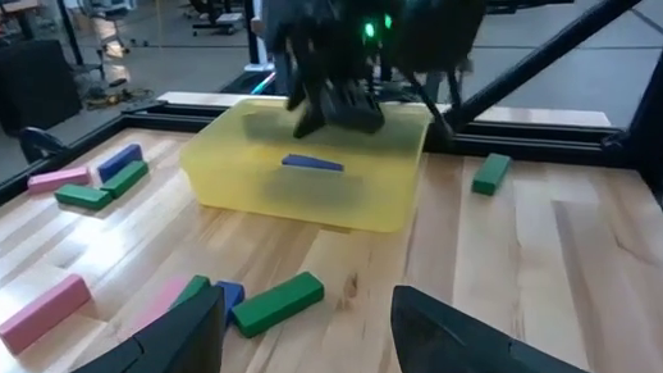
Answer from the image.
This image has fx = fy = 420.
Taking min over x of the image's centre point and the pink block at [42, 312], which would be picked, the centre or the object?
The object
Splitting the image with a vertical line between the green block at [275, 304] and the pink block at [42, 312], is the pink block at [42, 312] in the left or right part?
Left
